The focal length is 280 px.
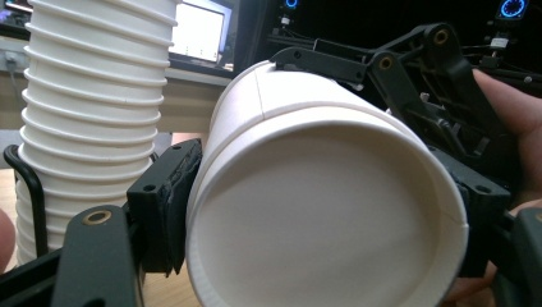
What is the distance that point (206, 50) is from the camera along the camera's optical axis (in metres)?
2.053

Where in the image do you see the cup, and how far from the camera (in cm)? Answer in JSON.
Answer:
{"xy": [331, 211], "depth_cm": 7.6}

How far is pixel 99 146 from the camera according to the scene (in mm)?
182

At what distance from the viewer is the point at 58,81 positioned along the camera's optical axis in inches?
6.52

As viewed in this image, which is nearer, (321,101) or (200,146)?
(321,101)

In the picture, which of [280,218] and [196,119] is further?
[196,119]

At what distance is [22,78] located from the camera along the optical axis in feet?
3.925

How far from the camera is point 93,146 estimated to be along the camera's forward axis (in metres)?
0.180

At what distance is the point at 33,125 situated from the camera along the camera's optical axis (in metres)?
0.173

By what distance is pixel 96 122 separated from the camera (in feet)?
0.575

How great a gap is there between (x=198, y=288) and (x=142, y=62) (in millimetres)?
157

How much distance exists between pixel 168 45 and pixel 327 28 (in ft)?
4.303

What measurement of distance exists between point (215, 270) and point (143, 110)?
154 mm

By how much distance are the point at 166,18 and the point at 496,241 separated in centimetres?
20.7

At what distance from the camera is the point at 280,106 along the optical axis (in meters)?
0.070

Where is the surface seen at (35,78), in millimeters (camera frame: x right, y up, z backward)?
(-142, 45, -167)

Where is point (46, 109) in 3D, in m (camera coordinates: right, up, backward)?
(-0.137, 0.027, -0.168)
